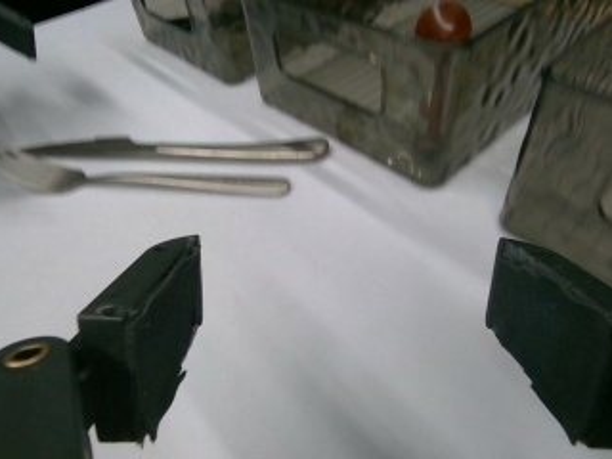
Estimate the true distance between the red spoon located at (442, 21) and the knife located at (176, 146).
roughly 216 mm

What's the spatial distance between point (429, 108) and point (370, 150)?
roughly 52 mm

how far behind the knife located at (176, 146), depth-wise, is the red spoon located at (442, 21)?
roughly 47 mm

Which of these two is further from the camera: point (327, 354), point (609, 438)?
point (327, 354)

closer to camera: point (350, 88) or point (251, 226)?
point (251, 226)

